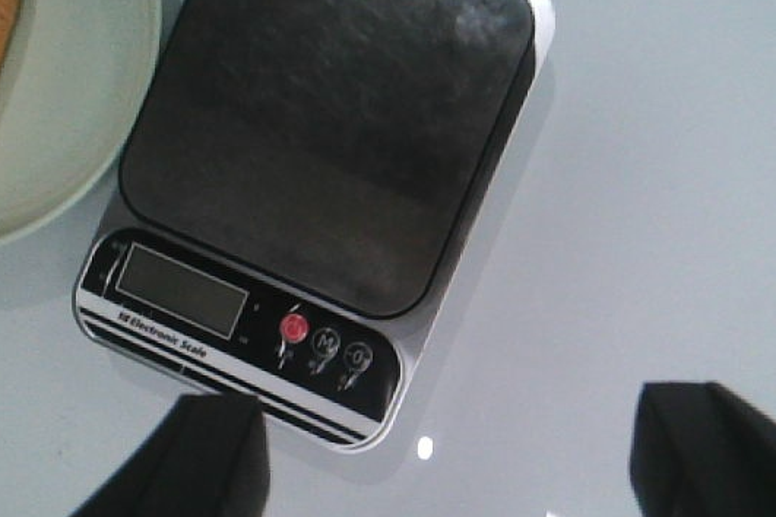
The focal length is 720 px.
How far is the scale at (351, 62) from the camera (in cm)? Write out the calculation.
Physical span ~ 14.1 cm
Edges: (146, 97), (468, 229)
Span in pixels = sqrt((468 - 146)**2 + (229 - 97)**2) = 348 px
Depth = focal length * physical span / span in pixels = 720 * 14.1 / 348 = 29.2 cm
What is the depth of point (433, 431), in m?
0.32
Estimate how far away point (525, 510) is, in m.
0.31
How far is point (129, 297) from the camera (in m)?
0.31
